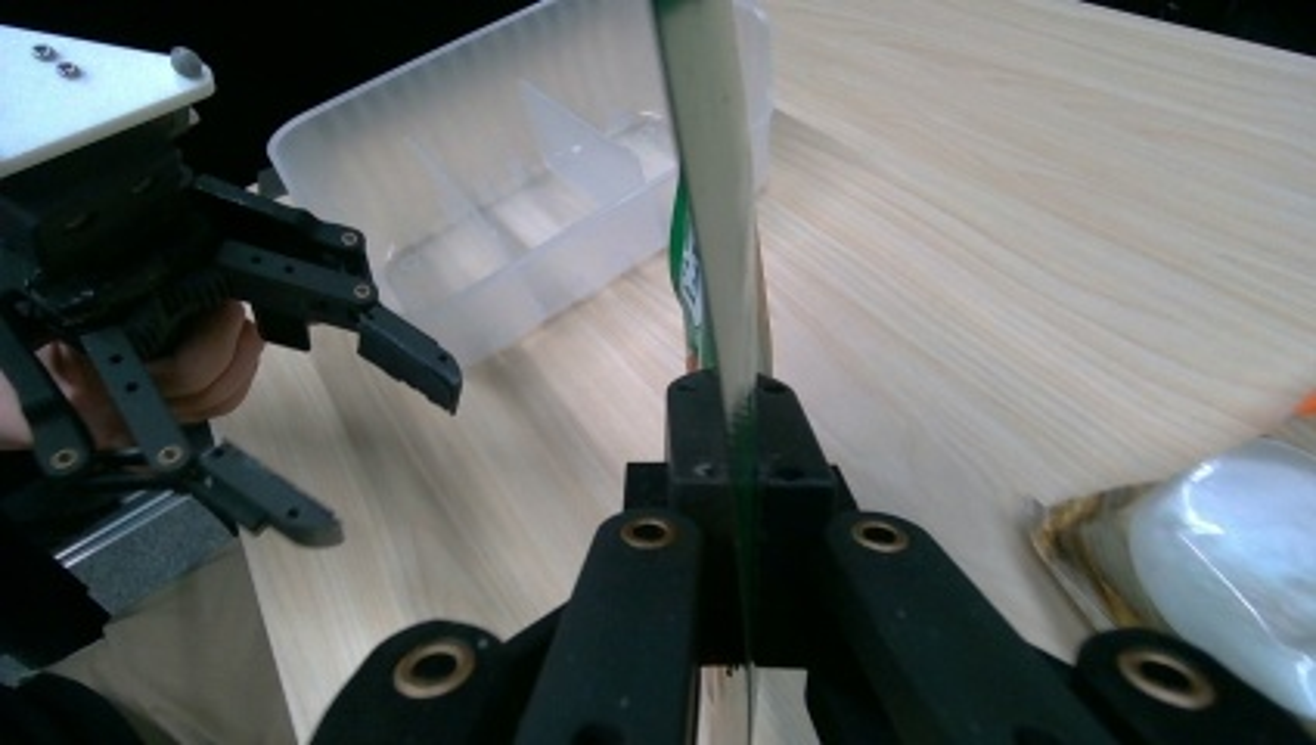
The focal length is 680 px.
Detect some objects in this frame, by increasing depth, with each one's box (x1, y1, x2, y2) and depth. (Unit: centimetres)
clear plastic food package: [1034, 419, 1316, 733], 18.9 cm
clear plastic container: [270, 0, 773, 366], 42.5 cm

